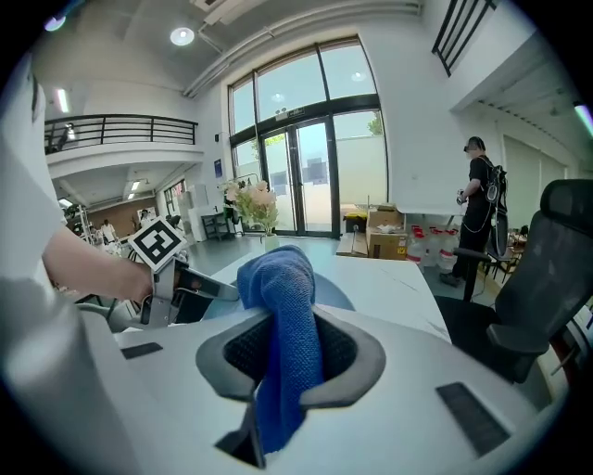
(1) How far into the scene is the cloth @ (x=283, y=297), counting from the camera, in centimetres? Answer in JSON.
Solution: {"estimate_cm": 8.4}
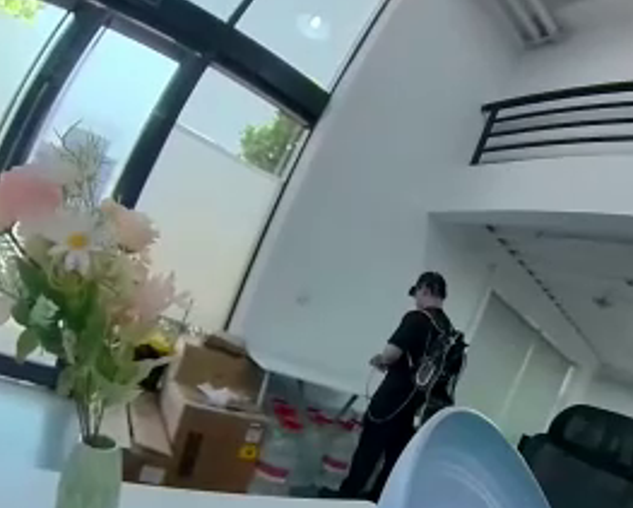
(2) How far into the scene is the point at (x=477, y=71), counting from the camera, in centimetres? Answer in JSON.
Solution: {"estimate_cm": 348.6}
